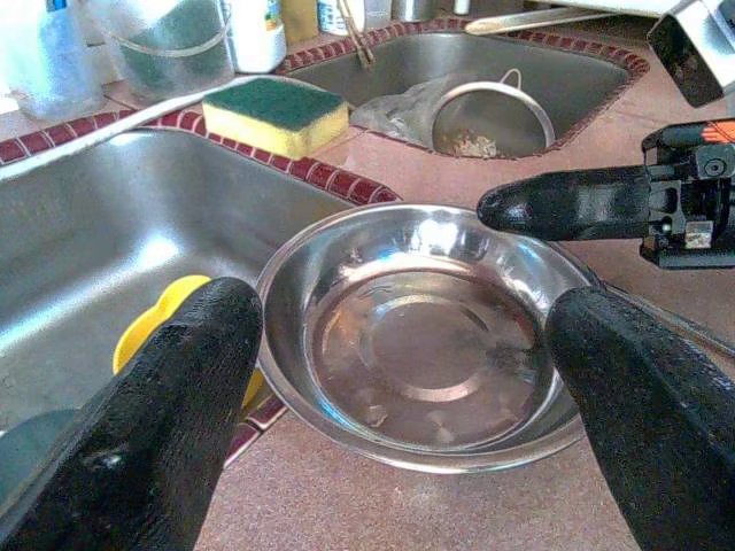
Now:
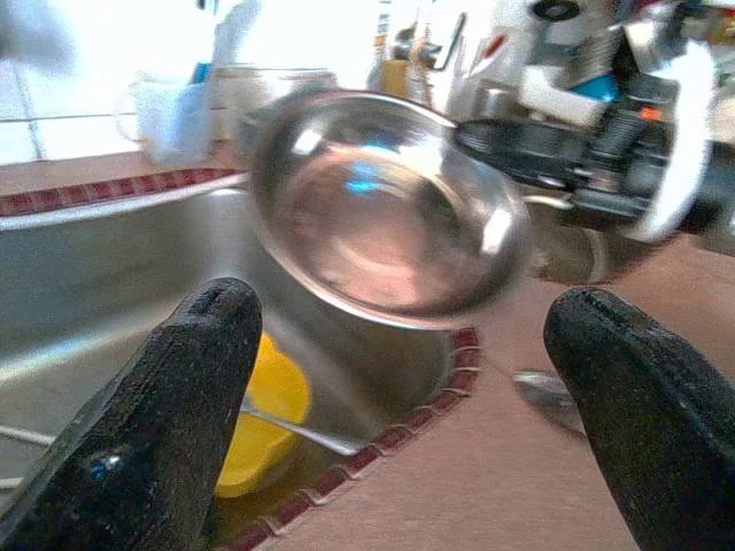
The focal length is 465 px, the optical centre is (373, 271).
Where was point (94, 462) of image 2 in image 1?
on the gripper
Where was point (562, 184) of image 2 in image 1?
moved
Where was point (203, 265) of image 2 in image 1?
[132, 226]
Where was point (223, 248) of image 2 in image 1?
[147, 199]
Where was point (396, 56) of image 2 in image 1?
out of view
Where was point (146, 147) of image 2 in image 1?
[22, 100]
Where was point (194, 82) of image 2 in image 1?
[52, 8]
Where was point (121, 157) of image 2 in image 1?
[3, 119]
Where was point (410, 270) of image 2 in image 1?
moved
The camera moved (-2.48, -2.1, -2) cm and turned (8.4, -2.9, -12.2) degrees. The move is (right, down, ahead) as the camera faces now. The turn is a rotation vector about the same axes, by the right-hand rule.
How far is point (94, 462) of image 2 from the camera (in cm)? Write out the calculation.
Match in image 1: it moves with the camera, so can't triangulate
Estimated depth ≈ 5.4 cm
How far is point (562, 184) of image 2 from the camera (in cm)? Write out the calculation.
Match in image 1: it moved, so can't triangulate
Estimated depth ≈ 24.5 cm
